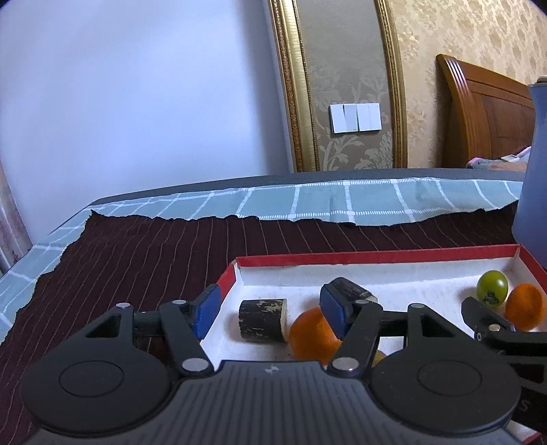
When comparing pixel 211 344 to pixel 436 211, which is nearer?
pixel 211 344

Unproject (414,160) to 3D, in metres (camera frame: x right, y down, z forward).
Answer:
(0.556, -0.260, 0.860)

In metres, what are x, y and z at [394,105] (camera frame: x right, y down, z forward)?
(0.408, -0.406, 0.711)

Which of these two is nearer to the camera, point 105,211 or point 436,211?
point 436,211

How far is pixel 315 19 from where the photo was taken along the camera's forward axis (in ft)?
1.892

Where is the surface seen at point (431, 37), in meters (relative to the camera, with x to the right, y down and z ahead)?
(0.630, -0.746, 0.639)

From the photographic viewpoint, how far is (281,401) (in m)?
0.048

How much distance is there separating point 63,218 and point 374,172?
3.819 ft

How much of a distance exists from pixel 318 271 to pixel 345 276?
0.027 m

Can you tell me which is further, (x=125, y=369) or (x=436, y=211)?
(x=436, y=211)

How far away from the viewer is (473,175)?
42.4 cm

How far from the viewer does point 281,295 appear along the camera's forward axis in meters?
0.236

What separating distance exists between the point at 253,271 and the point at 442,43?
44.66 inches

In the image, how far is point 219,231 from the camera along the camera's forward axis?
368 mm

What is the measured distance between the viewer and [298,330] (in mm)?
163

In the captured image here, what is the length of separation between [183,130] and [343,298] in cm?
81.5

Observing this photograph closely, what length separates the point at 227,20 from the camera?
0.617 m

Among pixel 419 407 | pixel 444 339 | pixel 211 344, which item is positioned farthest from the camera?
pixel 211 344

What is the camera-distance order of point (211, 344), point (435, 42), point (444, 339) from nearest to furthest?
1. point (444, 339)
2. point (211, 344)
3. point (435, 42)

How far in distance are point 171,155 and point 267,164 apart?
33.3 cm

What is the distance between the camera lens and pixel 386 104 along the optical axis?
2.335 ft

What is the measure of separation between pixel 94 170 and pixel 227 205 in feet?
2.262

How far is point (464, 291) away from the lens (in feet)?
0.622
